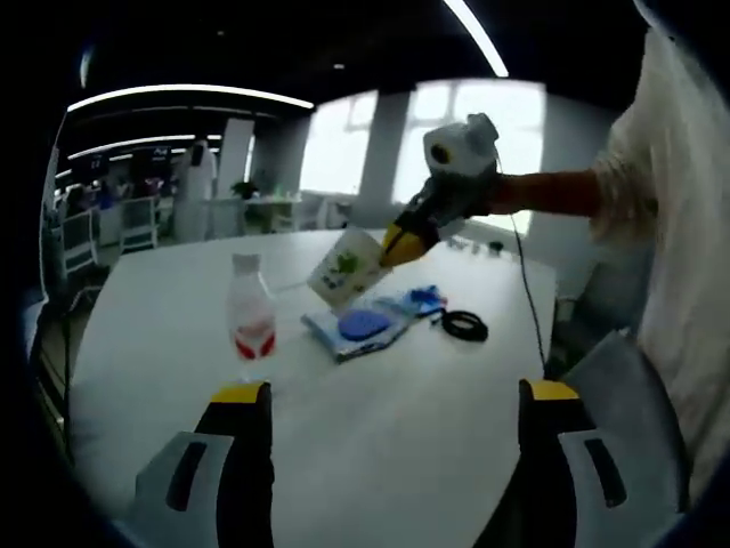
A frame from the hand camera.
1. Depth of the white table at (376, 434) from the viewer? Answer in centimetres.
23.9cm
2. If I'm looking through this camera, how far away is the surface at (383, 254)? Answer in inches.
10.0in
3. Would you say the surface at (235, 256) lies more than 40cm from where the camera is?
No
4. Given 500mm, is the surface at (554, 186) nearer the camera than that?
Yes
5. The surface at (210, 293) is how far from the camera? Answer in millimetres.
445mm
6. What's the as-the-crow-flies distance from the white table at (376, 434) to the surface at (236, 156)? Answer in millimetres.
5941mm
